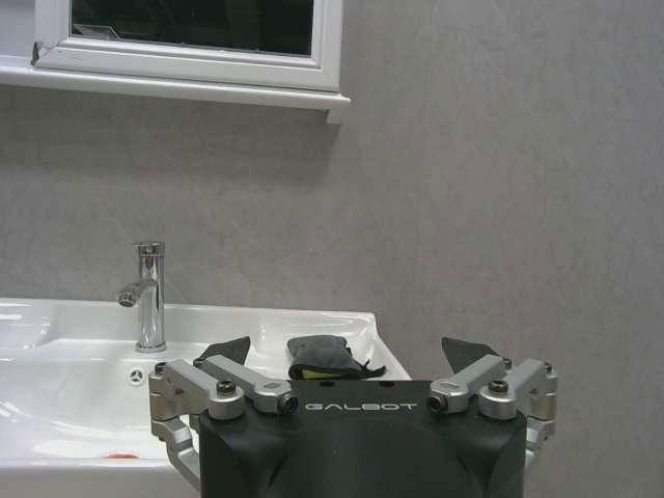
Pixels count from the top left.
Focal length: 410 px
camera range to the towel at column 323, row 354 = 58.8 cm
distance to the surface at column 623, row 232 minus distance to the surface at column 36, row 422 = 21.4 cm
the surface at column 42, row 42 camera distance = 61.0 cm
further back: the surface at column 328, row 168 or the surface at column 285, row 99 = The surface at column 328, row 168
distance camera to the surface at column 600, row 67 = 78.6 cm
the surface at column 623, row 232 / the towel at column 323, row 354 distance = 67.3 cm
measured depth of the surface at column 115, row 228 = 73.9 cm
